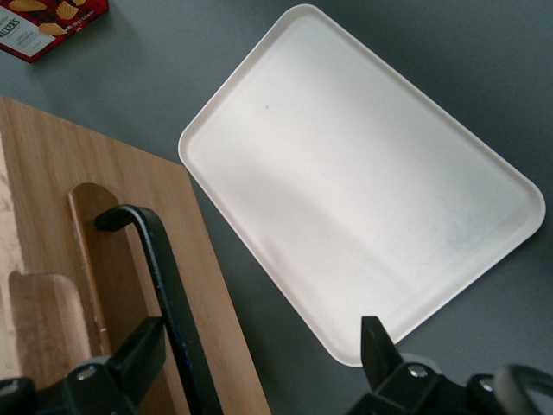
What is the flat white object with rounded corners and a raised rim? It is a white tray.
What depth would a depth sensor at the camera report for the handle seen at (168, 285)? roughly 15 cm
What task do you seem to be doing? I seem to be handling a wooden object with a black handle next to an empty tray, though the exact goal isn't clear.
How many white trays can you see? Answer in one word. One
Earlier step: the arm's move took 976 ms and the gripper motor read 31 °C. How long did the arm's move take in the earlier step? The arm's move took 976 ms.
